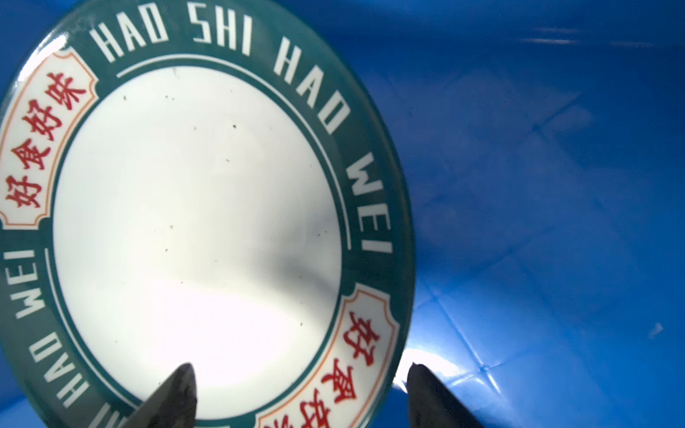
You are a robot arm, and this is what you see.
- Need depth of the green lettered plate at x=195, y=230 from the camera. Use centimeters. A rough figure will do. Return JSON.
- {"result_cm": 12}
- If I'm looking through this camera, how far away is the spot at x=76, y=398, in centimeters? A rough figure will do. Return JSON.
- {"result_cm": 12}
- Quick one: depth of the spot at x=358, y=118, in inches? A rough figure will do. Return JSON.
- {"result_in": 4}
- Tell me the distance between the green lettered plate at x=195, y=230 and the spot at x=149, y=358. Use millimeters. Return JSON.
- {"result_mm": 65}
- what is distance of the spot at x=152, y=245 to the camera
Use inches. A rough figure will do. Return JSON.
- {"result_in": 5}
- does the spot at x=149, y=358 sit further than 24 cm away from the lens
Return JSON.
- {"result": false}
